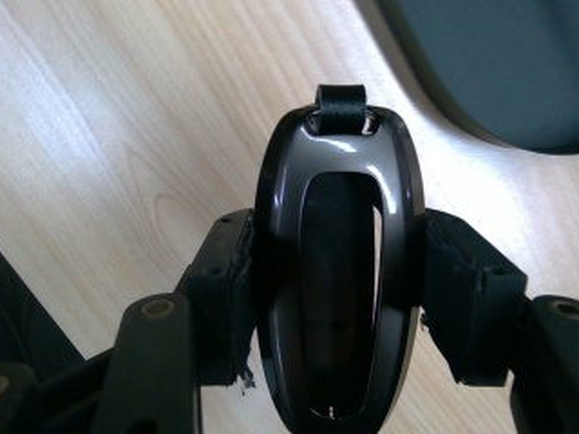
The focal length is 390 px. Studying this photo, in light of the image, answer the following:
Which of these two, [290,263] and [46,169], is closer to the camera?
[290,263]

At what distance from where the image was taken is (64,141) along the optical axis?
0.218m

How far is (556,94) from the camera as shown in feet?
0.658

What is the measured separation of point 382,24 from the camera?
0.647ft

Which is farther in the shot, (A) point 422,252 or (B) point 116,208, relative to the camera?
(B) point 116,208

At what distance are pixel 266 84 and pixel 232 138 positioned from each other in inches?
1.34

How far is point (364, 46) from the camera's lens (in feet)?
0.657

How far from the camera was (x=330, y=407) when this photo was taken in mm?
90

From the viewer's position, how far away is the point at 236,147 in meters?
0.215

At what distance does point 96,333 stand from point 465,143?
0.797ft

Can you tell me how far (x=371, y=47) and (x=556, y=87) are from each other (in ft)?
0.325

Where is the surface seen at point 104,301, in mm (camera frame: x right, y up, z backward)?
(-111, -50, -238)

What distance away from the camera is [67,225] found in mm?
229

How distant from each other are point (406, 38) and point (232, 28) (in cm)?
8.8

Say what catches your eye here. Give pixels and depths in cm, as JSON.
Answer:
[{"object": "glossy black key fob", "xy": [335, 272], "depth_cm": 8.4}]

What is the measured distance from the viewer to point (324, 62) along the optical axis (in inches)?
7.99

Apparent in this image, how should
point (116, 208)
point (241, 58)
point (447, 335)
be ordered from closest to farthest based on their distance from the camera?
point (447, 335) → point (241, 58) → point (116, 208)

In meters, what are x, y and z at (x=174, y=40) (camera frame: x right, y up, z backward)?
(-0.059, 0.091, -0.204)
